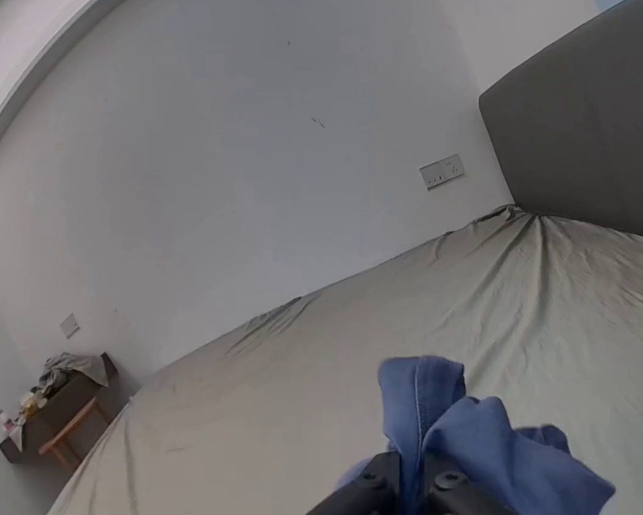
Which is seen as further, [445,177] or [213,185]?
[213,185]

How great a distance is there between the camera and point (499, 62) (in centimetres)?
101.5

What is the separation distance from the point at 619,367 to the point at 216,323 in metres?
1.629

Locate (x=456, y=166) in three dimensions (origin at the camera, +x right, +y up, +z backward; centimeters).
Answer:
(55.0, 40.2, -136.0)

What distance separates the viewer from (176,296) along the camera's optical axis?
64.85 inches

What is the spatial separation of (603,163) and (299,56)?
1247mm

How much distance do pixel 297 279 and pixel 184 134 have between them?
0.854 metres

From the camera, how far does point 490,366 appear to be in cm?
46.2

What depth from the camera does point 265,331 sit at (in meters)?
1.329

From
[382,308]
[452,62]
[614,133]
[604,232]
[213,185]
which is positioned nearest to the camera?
[614,133]

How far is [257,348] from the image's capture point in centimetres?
117.5

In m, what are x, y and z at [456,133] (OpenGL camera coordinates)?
(0.540, 0.545, -1.331)

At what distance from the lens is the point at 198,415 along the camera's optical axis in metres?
0.890

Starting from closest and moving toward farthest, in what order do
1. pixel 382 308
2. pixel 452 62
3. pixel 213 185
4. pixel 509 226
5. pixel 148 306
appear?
pixel 382 308, pixel 509 226, pixel 452 62, pixel 213 185, pixel 148 306

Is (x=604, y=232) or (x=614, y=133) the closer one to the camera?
(x=614, y=133)

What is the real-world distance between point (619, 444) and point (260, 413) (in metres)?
0.687

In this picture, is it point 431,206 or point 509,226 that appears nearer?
point 509,226

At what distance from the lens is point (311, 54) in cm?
135.3

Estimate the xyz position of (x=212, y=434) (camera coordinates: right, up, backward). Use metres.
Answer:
(-0.283, -0.400, -0.737)

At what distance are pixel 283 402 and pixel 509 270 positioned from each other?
619 mm

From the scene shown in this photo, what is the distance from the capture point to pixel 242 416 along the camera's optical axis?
0.747 metres

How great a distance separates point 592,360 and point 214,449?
0.741 meters

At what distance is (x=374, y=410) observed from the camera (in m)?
0.517
